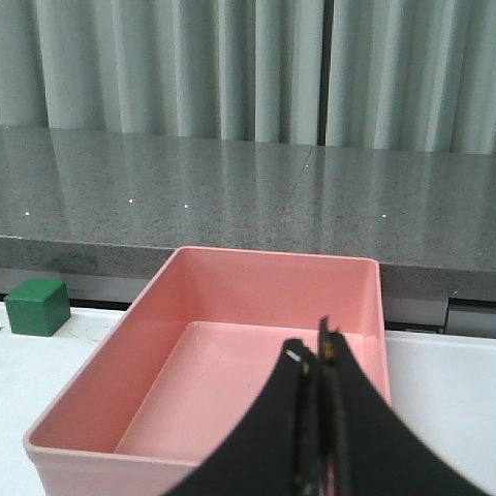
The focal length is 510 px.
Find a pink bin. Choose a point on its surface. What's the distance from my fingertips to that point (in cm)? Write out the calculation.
Where the fingertips would meet: pixel (318, 375), depth ≈ 11.7 cm
Pink bin: pixel (179, 371), depth ≈ 55.2 cm
Forward = object depth − fingertip depth = 55.2 − 11.7 = 43.5 cm
Right of the fingertips ≈ -14.0 cm
Down from the fingertips ≈ 11.5 cm
Straight-line distance = √(forward² + right² + down²) = √(43.5² + (-14.0)² + 11.5²) = 47.1 cm
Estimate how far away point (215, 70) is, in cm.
119.3
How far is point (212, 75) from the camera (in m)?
1.201
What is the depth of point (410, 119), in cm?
118.8
